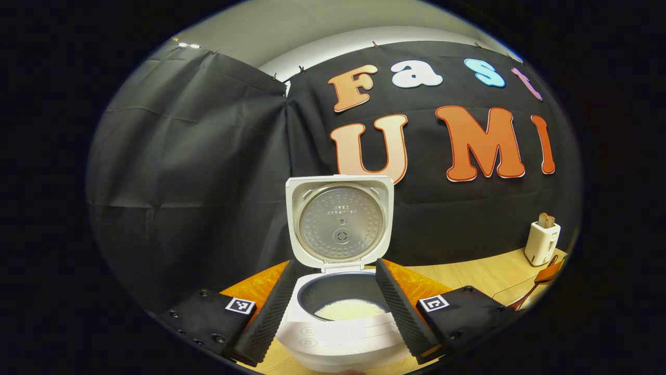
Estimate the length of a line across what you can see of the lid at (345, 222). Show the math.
Actual span ≈ 23.9 cm
Edges: (289, 225), (392, 220)
Apparent span = √((392 - 289)² + (225 - 220)²) = 103 px
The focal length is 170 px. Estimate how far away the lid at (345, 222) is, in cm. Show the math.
Distance = focal length × actual span / apparent span = 170 × 23.9 / 103 = 39.4 cm
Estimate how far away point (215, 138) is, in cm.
55.8
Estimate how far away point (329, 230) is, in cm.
37.7
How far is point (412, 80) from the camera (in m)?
0.505
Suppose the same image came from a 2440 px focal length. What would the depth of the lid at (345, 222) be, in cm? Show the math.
Distance = focal length × actual span / apparent span = 2440 × 23.9 / 103 = 566.2 cm
